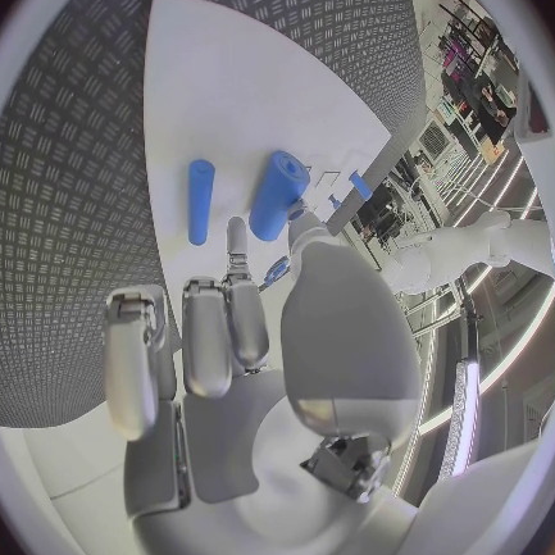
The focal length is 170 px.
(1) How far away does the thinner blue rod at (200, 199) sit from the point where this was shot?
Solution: 0.087 metres
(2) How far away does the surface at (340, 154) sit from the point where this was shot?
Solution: 0.187 metres
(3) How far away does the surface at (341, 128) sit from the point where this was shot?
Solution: 0.149 metres
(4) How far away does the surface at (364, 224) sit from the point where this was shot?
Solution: 1.770 metres
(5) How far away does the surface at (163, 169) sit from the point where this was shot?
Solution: 0.072 metres
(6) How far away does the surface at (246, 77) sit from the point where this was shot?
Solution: 0.064 metres
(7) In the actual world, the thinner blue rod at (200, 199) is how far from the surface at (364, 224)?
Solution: 2.019 metres
